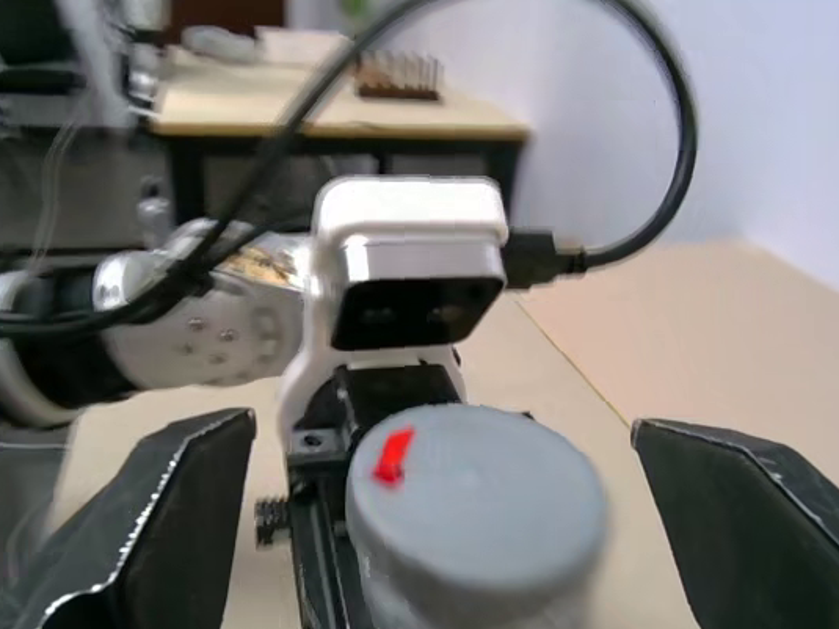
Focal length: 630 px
### Range to the grey lid? [inches] Just the number.
4.0

### What's the grasp width for the grey lid? [inches] Just the number.
1.7

